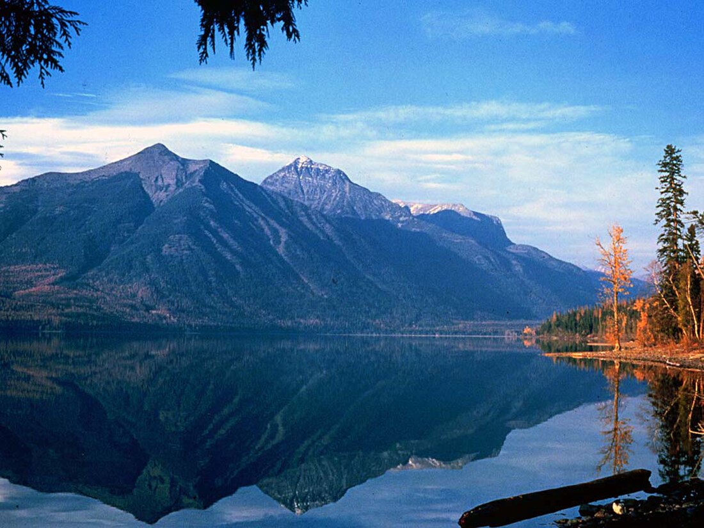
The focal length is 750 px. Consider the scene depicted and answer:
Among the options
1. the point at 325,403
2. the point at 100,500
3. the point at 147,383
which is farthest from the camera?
the point at 147,383

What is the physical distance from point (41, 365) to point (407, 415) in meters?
45.4

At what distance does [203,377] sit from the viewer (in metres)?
60.4

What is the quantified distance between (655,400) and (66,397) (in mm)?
31756

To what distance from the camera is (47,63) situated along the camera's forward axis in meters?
10.2

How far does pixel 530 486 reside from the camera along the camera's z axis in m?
20.0

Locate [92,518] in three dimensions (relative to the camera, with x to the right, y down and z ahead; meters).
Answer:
(-6.03, 5.90, 17.39)

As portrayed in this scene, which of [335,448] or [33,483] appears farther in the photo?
[335,448]

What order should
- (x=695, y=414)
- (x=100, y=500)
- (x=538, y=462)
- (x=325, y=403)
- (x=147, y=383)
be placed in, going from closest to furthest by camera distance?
(x=100, y=500)
(x=538, y=462)
(x=695, y=414)
(x=325, y=403)
(x=147, y=383)

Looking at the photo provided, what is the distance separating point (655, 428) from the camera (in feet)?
91.0

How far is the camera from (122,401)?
41562mm

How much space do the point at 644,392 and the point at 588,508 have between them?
27.8 meters

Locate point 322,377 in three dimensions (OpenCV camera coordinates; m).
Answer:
(-2.57, 9.80, 64.75)

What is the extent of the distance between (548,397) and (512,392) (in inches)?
192

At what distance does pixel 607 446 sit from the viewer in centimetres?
2533

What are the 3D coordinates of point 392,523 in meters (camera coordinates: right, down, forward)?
(0.89, 5.76, 16.64)

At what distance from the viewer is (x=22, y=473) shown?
22000 mm

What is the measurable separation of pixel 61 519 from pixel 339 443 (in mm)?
13292

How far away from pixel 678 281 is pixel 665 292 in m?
3.09

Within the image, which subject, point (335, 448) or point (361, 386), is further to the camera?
point (361, 386)

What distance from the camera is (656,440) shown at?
25.1m

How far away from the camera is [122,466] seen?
23688 millimetres

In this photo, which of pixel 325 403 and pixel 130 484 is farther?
pixel 325 403
